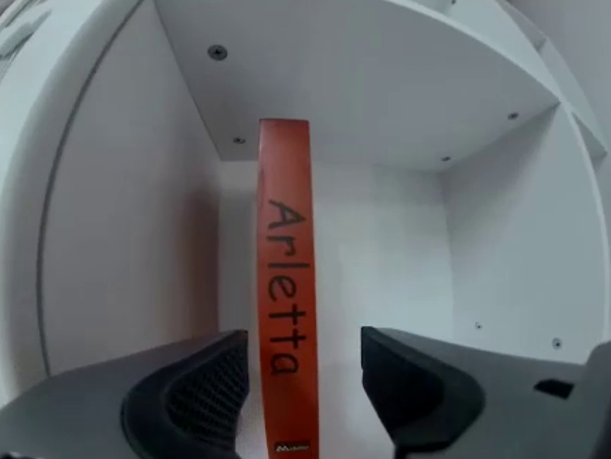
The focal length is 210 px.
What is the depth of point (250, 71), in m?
0.147
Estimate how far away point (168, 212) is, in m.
0.140
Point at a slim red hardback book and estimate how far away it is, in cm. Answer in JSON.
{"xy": [287, 291], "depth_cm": 11.5}
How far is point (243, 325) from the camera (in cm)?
26.0
